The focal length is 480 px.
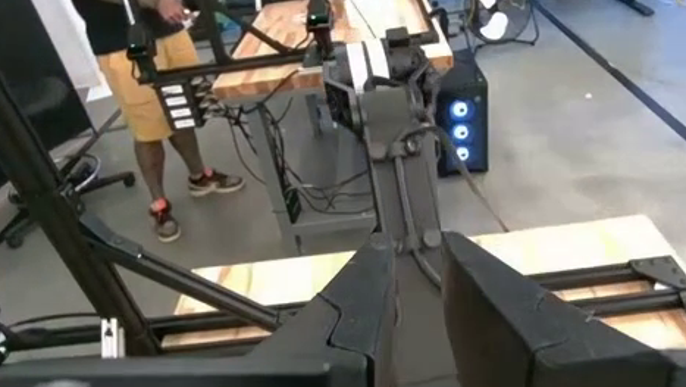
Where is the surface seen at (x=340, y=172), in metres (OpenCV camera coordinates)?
(-0.010, -0.100, 2.288)

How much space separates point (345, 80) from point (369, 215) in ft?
4.887

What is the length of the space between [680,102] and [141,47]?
2.804 m

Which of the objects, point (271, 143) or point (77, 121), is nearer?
point (271, 143)

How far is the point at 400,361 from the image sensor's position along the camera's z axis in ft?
0.936

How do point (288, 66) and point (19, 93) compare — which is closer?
point (288, 66)

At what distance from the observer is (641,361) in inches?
1.58

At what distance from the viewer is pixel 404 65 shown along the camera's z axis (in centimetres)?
38.2

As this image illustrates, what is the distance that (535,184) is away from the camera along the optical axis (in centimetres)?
221.1

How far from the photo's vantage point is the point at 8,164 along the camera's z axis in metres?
0.491

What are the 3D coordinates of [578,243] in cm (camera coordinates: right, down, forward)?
(36.6, 7.8, 72.0)

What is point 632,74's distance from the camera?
2.963m

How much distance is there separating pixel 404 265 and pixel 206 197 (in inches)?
92.20

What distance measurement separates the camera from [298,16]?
2093mm

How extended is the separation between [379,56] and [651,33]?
4049mm

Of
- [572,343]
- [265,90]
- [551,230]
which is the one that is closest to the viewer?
[572,343]

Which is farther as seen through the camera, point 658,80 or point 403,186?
point 658,80

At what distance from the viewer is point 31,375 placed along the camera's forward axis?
37mm

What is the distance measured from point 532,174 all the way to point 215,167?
1.717 meters

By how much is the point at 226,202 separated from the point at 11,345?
1.745m

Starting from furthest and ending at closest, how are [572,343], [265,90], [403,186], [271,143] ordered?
[271,143] > [265,90] > [403,186] > [572,343]

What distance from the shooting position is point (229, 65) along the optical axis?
1645mm

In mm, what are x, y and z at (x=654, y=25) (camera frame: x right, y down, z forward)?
(2489, -1337, 3569)
